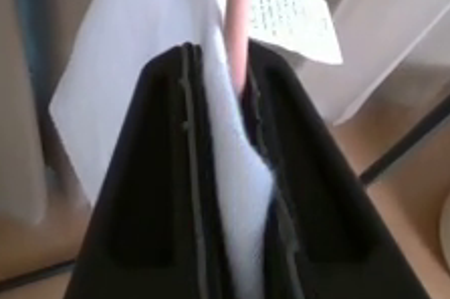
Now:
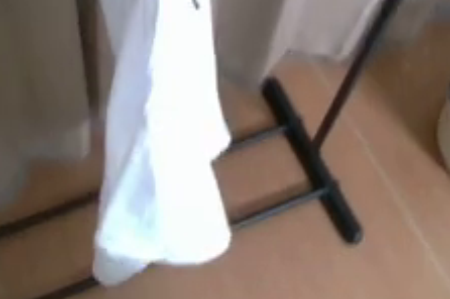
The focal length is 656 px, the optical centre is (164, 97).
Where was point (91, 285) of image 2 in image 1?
out of view
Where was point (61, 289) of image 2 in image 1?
out of view
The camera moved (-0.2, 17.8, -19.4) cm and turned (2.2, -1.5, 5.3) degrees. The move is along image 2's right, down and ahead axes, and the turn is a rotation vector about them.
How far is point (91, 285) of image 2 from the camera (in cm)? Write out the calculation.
In image 1: out of view, so can't triangulate
Depth by eye ~ 131.9 cm
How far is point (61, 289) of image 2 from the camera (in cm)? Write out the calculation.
In image 1: out of view, so can't triangulate
Depth by eye ~ 131.2 cm
